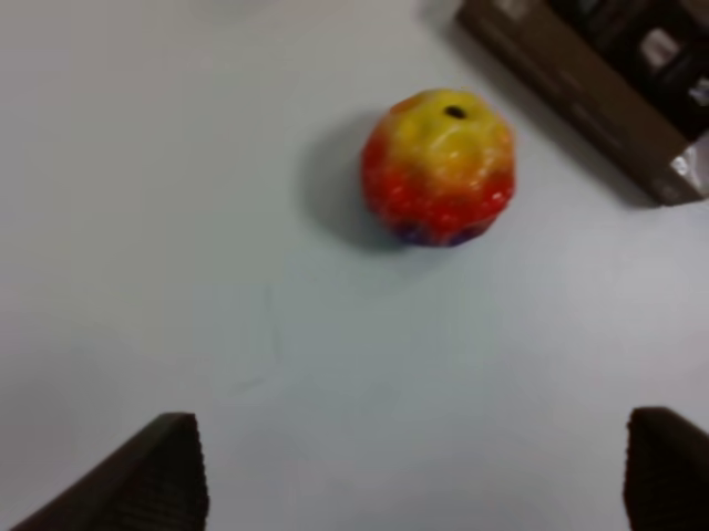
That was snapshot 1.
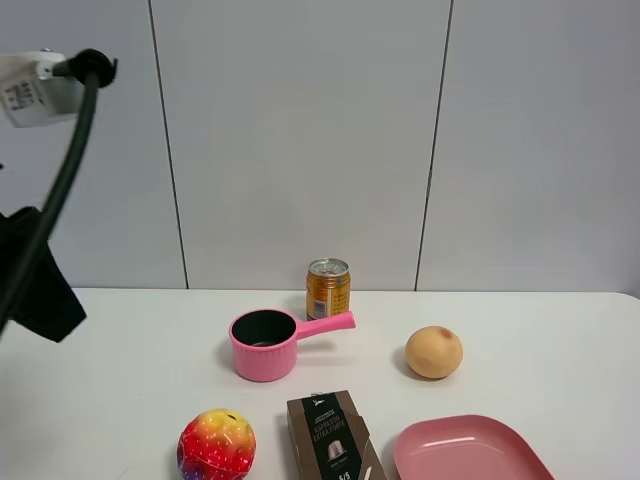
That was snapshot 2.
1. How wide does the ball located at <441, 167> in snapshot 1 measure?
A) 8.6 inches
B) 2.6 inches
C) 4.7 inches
B
